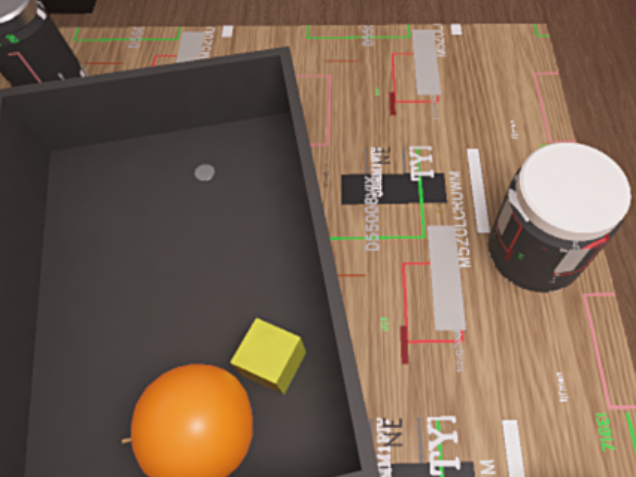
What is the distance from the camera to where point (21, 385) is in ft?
1.323

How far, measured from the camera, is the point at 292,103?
0.442 m

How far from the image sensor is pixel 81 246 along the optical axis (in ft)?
1.562

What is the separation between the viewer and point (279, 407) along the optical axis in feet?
1.262

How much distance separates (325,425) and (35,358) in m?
0.241

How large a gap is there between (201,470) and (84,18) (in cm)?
176.3

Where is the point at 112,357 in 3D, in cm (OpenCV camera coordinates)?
(-16.3, 9.7, 42.0)

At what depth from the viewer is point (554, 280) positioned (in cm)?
38.5

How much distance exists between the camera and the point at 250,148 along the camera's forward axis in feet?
1.692

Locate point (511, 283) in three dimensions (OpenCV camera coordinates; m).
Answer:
(0.170, 0.040, 0.418)

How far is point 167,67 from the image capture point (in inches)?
18.74

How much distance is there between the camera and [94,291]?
452mm

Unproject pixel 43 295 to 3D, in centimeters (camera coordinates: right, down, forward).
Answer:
(-23.0, 5.0, 45.5)

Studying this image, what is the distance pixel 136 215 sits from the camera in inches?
19.20
